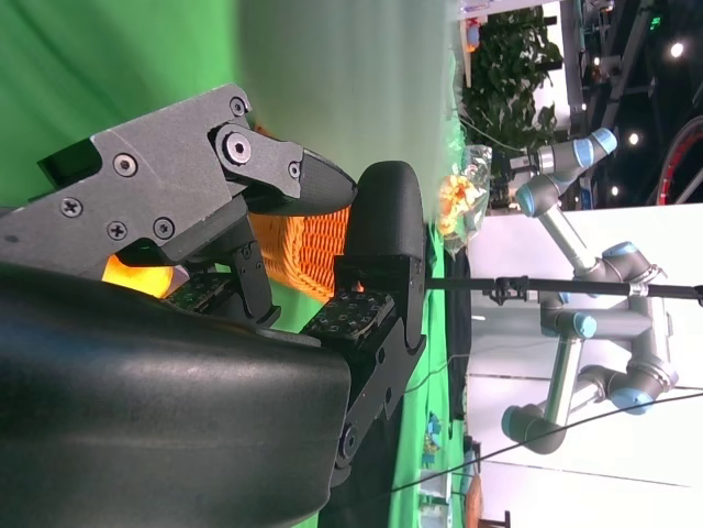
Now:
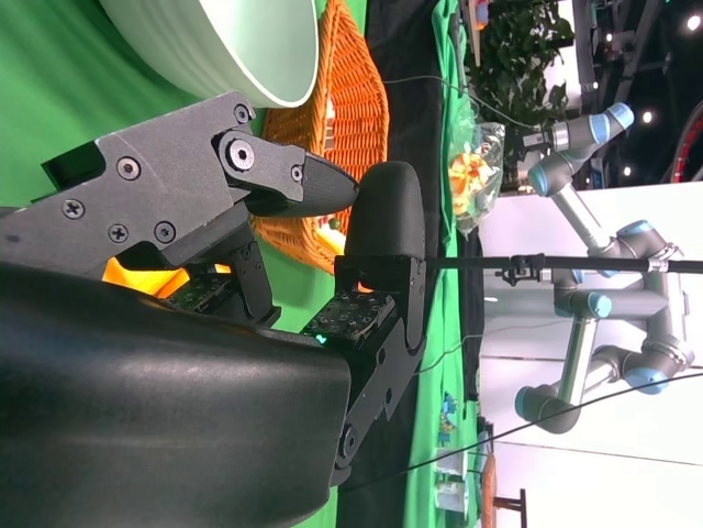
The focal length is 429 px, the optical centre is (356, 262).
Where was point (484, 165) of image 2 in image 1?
[471, 187]
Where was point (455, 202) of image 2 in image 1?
[442, 223]
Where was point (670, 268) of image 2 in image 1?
[650, 293]
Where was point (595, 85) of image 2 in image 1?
[584, 106]
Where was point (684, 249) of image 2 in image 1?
[668, 271]
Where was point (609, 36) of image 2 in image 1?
[596, 60]
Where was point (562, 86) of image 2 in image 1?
[551, 107]
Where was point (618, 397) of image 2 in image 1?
[605, 419]
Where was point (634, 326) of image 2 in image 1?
[619, 346]
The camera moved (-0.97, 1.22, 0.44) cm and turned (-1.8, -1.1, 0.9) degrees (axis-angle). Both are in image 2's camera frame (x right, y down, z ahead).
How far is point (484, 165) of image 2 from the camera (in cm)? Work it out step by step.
Same point in image 1: (471, 187)
Lens distortion: small
Without the rotation = (471, 187) rotated by (1.8, 1.1, -0.9) degrees = (479, 171)
Shift in y = 171 - 165 = 6 px, too small to triangulate
Depth by eye ≈ 100.9 cm
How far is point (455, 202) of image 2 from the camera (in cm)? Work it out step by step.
Same point in image 1: (442, 223)
Lens distortion: small
Without the rotation = (442, 223) rotated by (1.8, 1.1, -0.9) degrees = (450, 208)
Shift in y = 208 - 202 = 6 px, too small to triangulate
Depth by eye ≈ 102.5 cm
